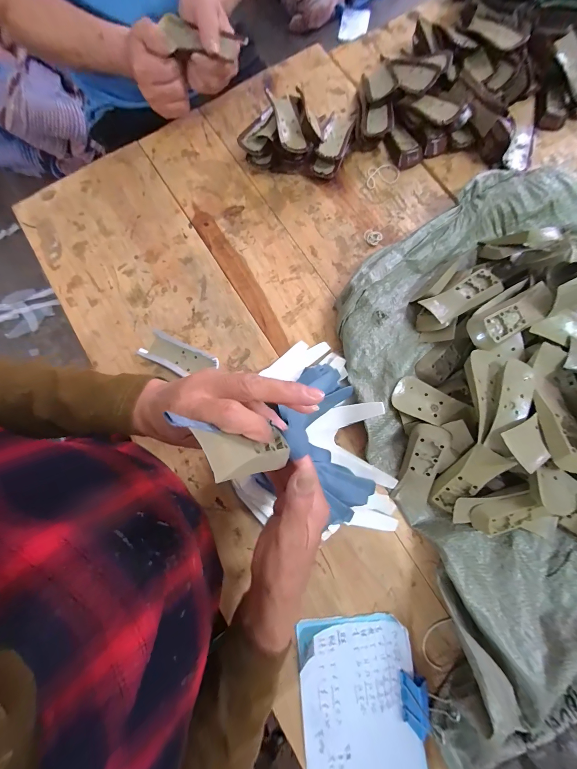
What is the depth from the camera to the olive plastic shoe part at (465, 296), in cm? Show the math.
Edges: (431, 314), (498, 278)
Physical size across the view ~ 9.8 cm
Apparent size = sqrt((498 - 431)**2 + (314 - 278)**2) = 76 px
Focal length ~ 280 px
Depth = focal length * physical size / apparent size = 280 * 9.8 / 76 = 36.1 cm
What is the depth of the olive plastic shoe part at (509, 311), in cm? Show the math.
Edges: (470, 339), (549, 288)
Physical size across the view ~ 11.2 cm
Apparent size = sqrt((549 - 470)**2 + (339 - 288)**2) = 94 px
Depth = focal length * physical size / apparent size = 280 * 11.2 / 94 = 33.4 cm
